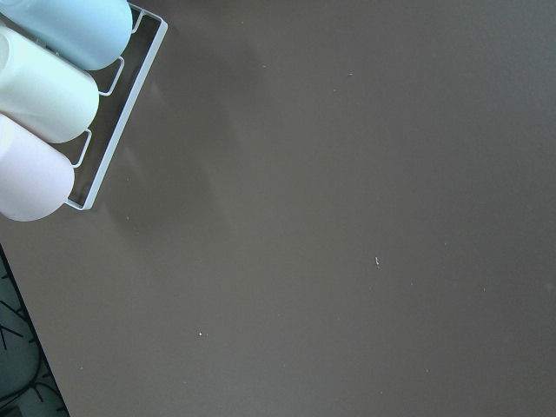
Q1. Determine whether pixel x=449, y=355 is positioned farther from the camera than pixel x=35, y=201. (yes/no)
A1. yes

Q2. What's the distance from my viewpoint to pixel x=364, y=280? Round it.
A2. The depth is 42 cm.

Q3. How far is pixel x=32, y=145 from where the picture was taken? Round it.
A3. That's 33 cm.

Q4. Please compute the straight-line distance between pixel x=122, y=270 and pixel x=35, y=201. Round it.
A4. Straight line: 14 cm.

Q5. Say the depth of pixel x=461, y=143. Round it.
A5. Around 40 cm.

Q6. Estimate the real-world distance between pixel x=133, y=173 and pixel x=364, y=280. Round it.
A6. Close to 28 cm.

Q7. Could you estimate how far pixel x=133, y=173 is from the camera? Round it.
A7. The depth is 45 cm.

